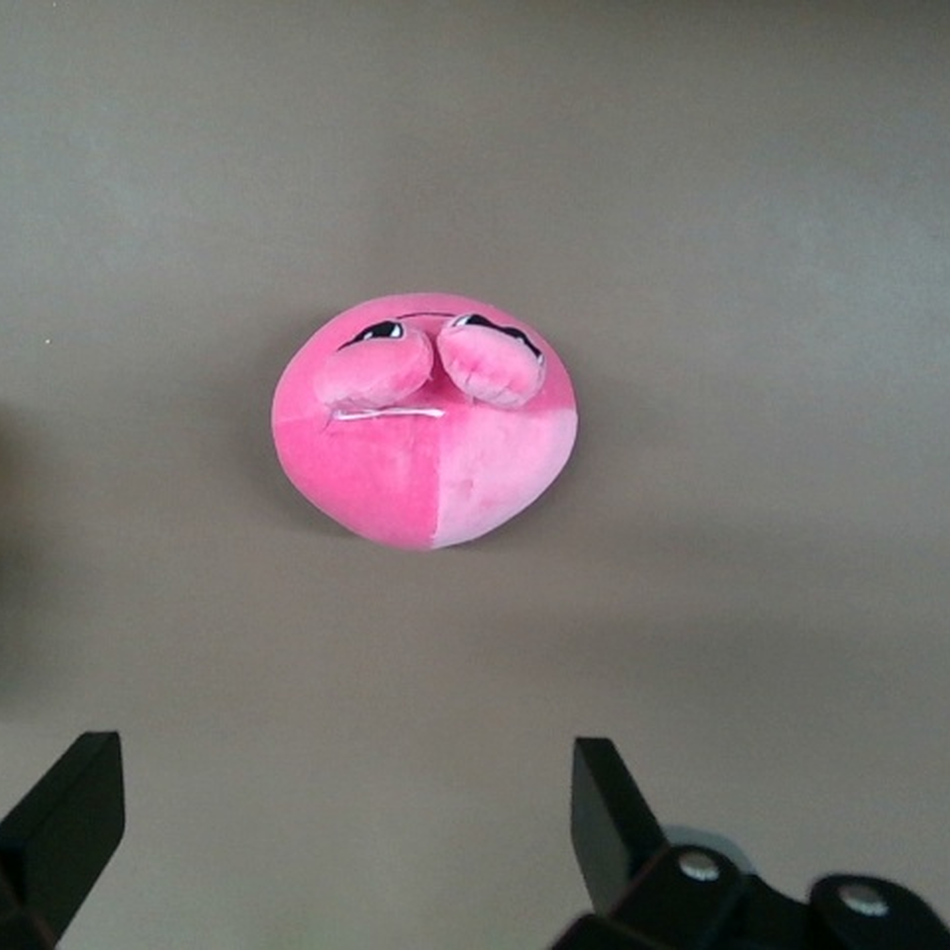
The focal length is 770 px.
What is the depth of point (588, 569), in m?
0.566
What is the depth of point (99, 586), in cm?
57.4
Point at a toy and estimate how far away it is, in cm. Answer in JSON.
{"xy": [426, 414], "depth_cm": 40.2}
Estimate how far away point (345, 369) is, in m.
0.367
